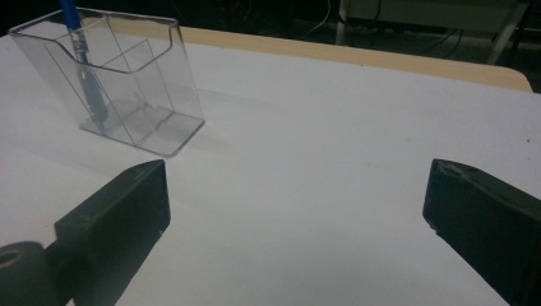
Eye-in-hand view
Measured from the camera, the farther of point x=310, y=97 and point x=471, y=219 is point x=310, y=97.
Seen from the camera, point x=257, y=211 lies at a depth of 8.2 inches.
Measured from the camera, point x=112, y=236 is 2.5 inches away.
Relative to the camera, point x=243, y=153 sits at a depth of 9.9 inches.
From the look of it, point x=422, y=41 is 68.8 inches from the camera.
The camera sees point x=280, y=200 at a depth of 8.4 inches.
From point x=310, y=97 to point x=280, y=200 it is 5.5 inches.
